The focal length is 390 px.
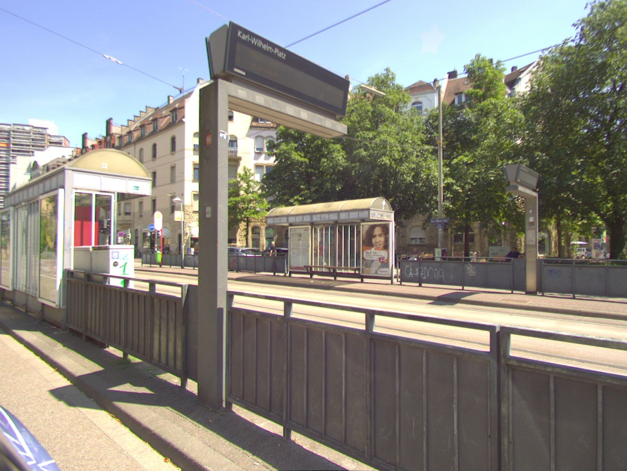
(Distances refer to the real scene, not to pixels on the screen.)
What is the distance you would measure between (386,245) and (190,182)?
35624 mm

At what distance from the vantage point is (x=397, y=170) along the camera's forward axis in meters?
23.1

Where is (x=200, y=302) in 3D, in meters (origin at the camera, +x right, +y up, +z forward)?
(-3.02, -1.73, 10.59)

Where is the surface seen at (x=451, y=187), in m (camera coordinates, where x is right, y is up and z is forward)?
(10.20, 3.48, 28.63)

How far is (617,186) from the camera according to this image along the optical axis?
709 inches

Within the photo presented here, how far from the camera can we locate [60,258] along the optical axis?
6337mm

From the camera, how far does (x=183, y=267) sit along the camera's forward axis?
2327 cm

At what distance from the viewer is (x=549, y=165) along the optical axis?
17210 mm

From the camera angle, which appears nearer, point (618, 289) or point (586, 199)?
point (618, 289)

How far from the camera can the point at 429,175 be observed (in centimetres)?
2238

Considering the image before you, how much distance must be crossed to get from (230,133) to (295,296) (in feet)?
28.5

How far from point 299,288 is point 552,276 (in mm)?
7712

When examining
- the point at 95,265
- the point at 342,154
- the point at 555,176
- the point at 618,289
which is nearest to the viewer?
the point at 95,265

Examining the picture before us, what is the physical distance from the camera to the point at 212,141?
10.9ft

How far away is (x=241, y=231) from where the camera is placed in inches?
1796

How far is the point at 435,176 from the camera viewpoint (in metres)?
22.6

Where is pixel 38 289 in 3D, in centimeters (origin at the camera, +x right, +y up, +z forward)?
(-542, -103, 787)

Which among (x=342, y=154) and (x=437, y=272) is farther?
(x=342, y=154)

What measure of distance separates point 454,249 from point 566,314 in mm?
34105

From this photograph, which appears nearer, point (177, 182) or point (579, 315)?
point (579, 315)

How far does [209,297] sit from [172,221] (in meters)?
37.3

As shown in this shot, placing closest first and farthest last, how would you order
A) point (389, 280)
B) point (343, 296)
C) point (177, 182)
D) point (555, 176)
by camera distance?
point (343, 296)
point (389, 280)
point (555, 176)
point (177, 182)

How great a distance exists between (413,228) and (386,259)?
1227 inches
